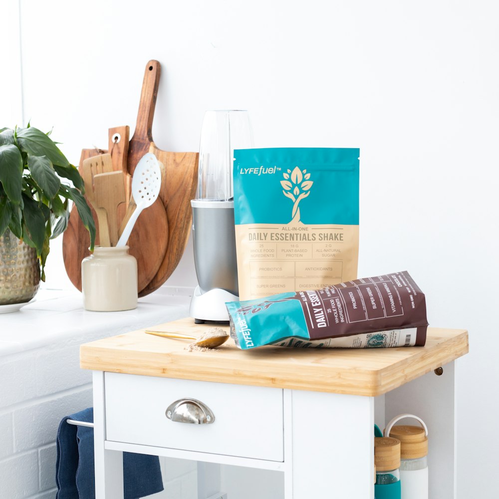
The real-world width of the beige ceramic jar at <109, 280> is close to 0.4 feet.
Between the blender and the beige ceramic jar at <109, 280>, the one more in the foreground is the blender.
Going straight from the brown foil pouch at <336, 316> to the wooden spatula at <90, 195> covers 2.4 feet.
